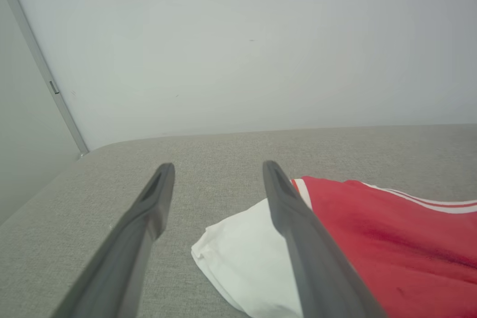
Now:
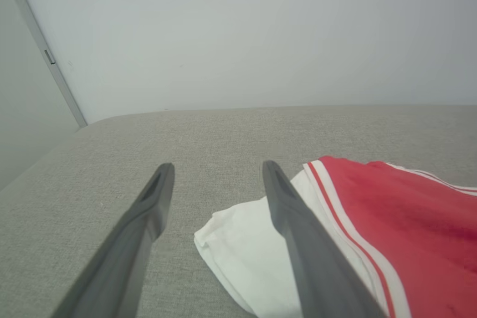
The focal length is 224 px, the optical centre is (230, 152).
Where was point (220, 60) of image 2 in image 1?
[215, 88]
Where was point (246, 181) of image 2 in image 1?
[241, 202]
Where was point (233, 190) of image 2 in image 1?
[230, 211]
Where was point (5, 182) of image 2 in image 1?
[8, 207]
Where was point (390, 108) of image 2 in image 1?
[369, 131]
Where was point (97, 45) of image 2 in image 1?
[99, 76]
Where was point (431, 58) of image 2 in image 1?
[406, 82]
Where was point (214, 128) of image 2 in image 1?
[210, 153]
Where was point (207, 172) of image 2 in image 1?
[205, 195]
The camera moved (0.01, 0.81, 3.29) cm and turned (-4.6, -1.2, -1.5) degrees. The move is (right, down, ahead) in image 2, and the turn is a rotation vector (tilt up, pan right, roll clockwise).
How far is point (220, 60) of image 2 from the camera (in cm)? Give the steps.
Same point in image 1: (215, 88)
Lens distortion: small
Without the rotation = (215, 88) rotated by (4.6, 1.2, 1.5) degrees = (221, 68)
Shift in y = 68 - 60 = 8 px, too small to triangulate
Depth ≈ 54.9 cm
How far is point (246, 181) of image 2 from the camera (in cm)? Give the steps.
Same point in image 1: (241, 202)
Lens distortion: small
Without the rotation = (241, 202) rotated by (4.6, 1.2, 1.5) degrees = (244, 184)
Shift in y = 184 - 181 = 3 px, too small to triangulate
Depth ≈ 24.3 cm
